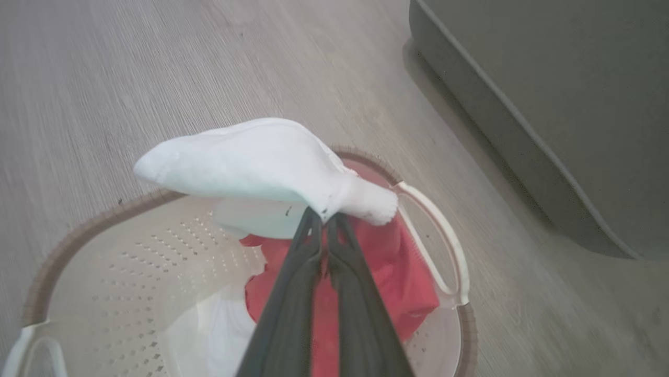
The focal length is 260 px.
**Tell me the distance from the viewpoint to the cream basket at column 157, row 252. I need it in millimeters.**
242 mm

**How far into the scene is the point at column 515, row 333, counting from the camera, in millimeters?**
378 mm

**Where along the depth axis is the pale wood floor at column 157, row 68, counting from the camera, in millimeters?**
412 mm

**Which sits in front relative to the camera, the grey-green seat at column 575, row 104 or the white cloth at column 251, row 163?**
The white cloth

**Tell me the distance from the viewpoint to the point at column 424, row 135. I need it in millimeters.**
483 mm

